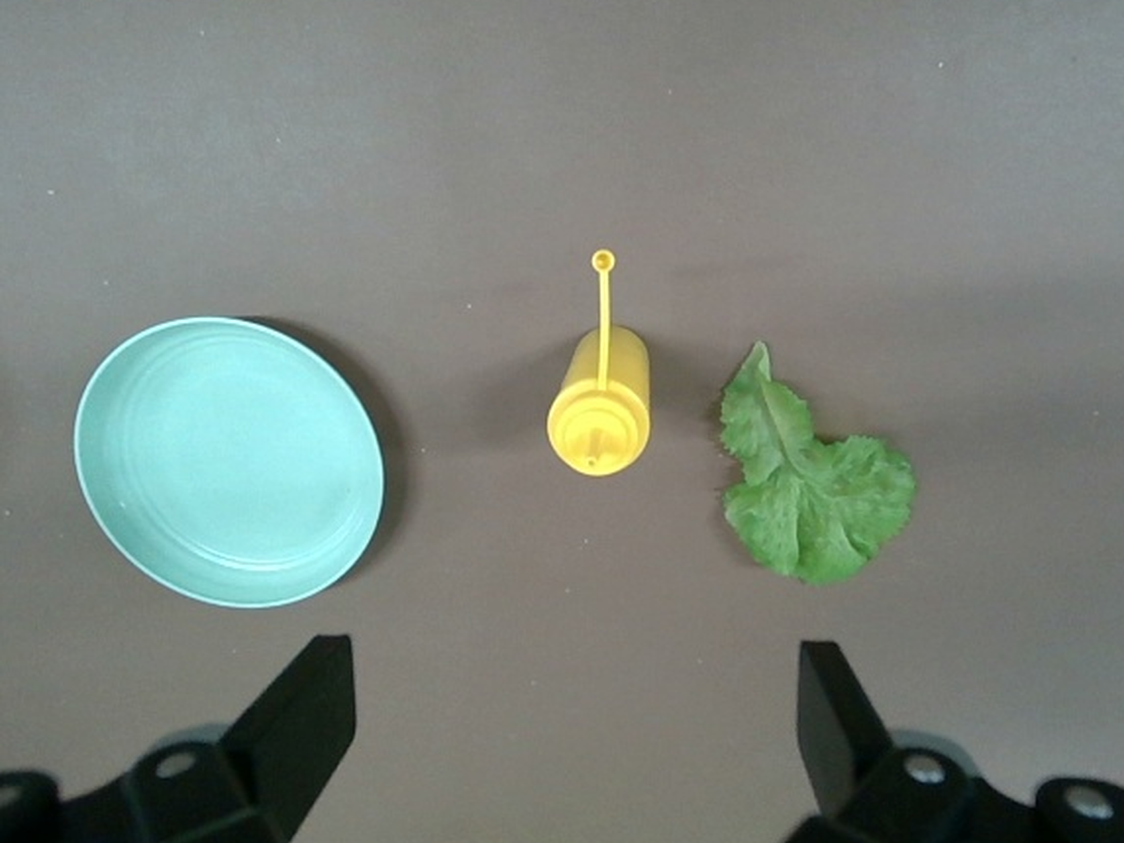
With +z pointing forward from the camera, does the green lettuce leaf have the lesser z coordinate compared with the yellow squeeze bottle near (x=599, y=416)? no
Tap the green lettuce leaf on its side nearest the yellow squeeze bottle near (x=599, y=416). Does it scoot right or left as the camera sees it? right
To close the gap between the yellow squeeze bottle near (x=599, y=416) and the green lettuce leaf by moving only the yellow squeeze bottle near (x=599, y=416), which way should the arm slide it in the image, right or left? right
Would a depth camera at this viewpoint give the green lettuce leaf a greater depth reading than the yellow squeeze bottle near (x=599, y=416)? yes
